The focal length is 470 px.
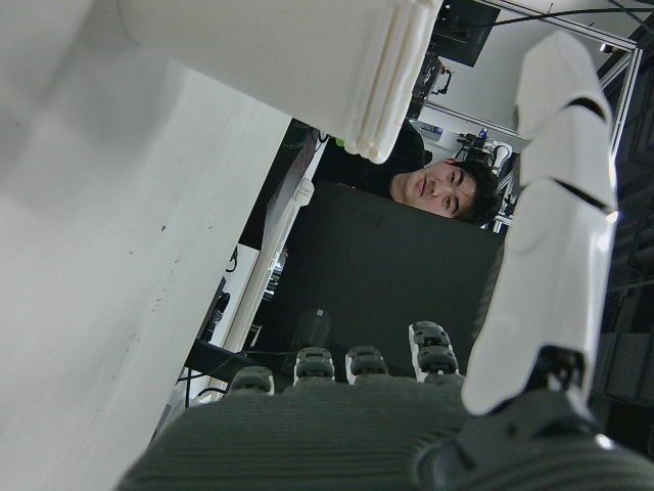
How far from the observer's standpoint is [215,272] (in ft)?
1.40

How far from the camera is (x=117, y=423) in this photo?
0.33 m

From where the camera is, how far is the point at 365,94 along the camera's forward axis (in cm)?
16.6

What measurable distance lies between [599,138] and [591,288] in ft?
0.10

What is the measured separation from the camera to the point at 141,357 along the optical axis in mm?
336

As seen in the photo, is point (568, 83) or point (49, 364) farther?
point (49, 364)

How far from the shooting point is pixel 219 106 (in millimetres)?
310

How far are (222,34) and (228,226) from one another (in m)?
0.25

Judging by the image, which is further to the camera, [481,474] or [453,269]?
[453,269]

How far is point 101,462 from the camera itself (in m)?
0.33

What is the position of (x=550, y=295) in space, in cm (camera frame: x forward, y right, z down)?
(7.5, 3.5, 0.7)

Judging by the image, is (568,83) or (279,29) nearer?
(568,83)

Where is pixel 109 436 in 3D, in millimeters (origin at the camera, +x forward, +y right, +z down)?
(329, -152, 130)

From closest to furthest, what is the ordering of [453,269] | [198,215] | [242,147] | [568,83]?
[568,83] → [198,215] → [242,147] → [453,269]

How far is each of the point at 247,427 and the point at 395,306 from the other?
538 millimetres

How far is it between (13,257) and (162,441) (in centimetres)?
13.4

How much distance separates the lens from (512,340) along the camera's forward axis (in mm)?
78

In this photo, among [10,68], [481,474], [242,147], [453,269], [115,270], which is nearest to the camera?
[481,474]

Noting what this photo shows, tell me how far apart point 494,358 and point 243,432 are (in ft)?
0.15

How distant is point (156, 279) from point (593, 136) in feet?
0.92

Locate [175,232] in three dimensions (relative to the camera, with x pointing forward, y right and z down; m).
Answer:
(0.314, -0.101, -0.011)

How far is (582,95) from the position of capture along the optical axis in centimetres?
9.1

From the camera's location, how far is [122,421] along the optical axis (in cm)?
34.3
